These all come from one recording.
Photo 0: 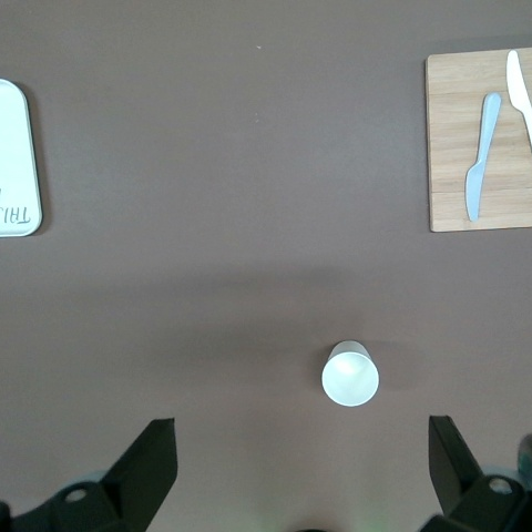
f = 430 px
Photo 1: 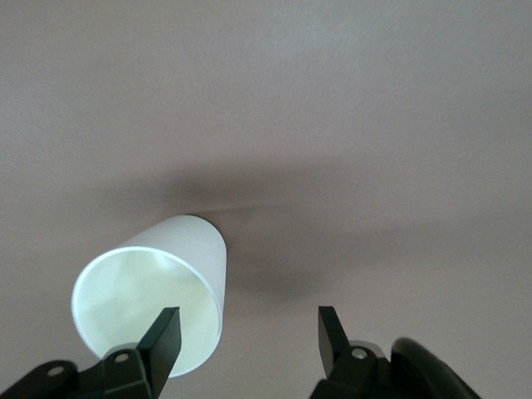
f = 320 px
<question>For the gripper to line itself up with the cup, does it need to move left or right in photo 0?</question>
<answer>right</answer>
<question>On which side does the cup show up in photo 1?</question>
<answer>left</answer>
